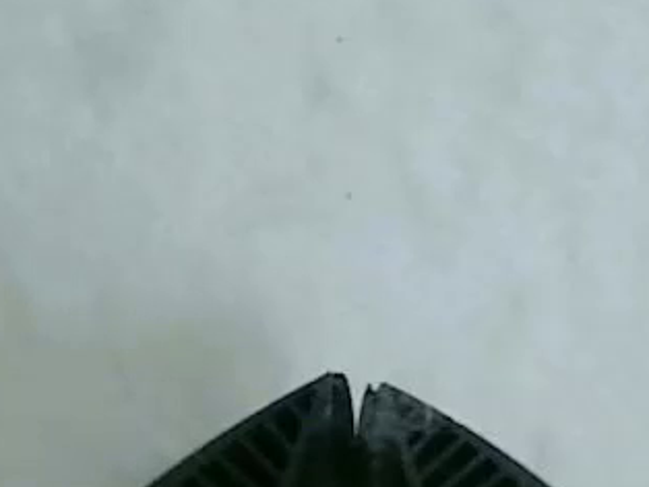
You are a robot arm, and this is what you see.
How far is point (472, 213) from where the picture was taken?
18.4 cm
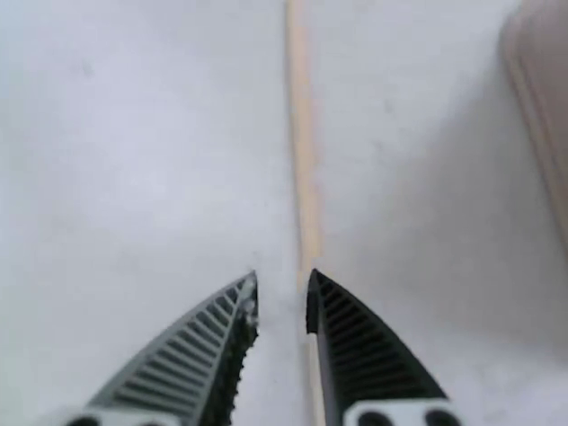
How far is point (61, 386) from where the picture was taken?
17.1 cm
